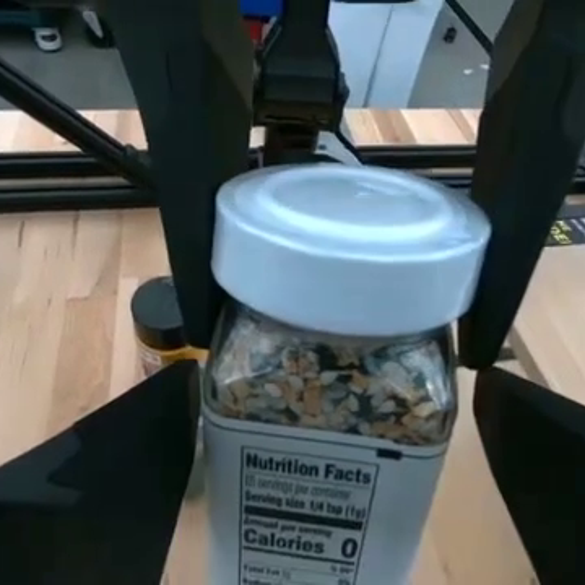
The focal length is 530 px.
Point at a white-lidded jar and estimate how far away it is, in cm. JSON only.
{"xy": [348, 242], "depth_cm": 7.2}
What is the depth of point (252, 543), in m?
0.09
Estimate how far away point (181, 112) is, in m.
0.09
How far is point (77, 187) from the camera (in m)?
0.54
